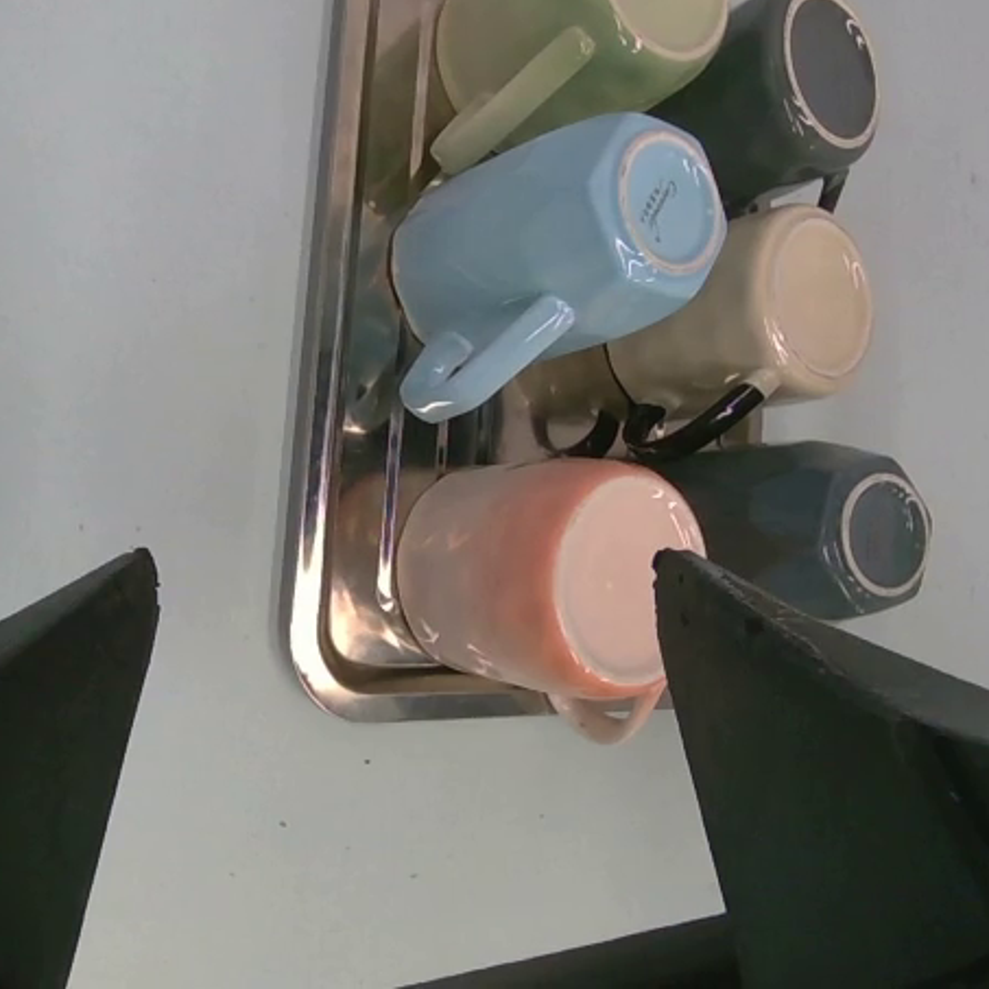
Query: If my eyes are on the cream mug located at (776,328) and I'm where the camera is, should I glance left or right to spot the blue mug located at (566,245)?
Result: left
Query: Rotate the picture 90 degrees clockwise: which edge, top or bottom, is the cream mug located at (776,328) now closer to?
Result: bottom
